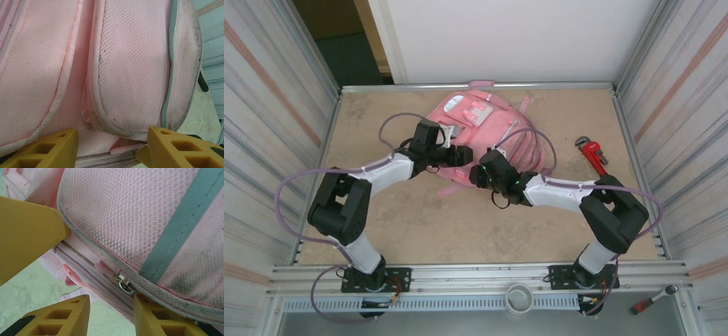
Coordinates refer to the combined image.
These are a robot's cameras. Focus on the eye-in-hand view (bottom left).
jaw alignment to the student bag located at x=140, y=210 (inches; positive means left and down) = (-0.6, -2.3)
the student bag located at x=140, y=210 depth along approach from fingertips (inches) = 0.3
